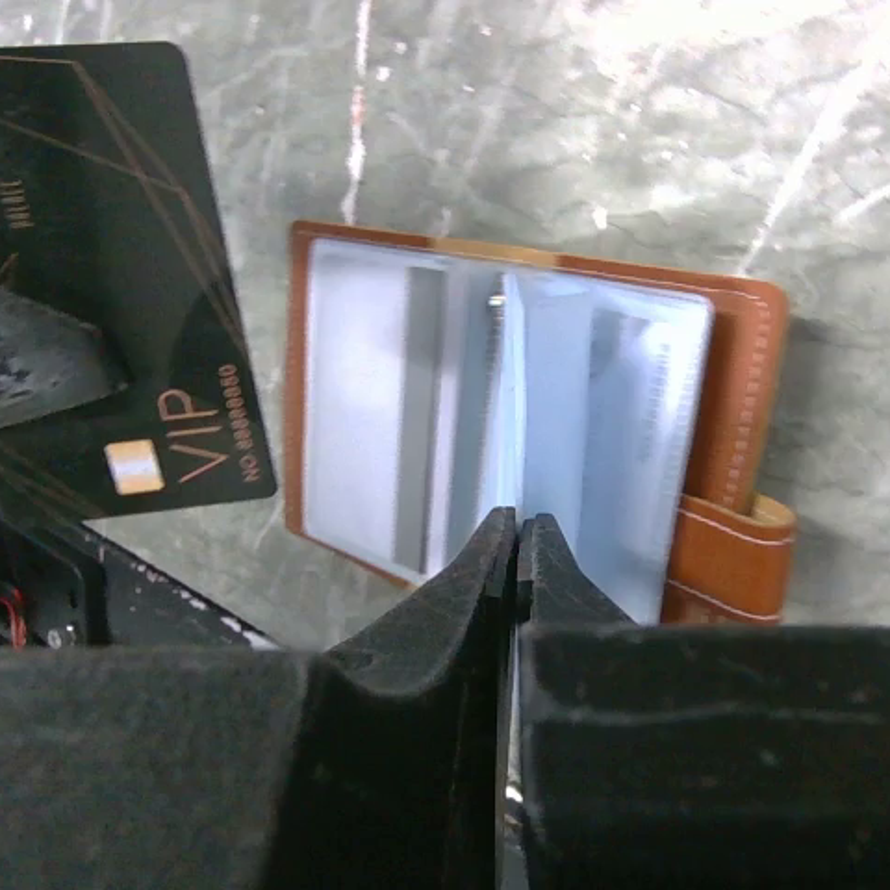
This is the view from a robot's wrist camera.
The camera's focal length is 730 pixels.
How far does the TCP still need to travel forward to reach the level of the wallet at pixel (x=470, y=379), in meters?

0.046 meters

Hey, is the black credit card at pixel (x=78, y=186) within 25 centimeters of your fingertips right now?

yes

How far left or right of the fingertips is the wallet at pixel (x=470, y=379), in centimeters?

left: 1.8 centimeters

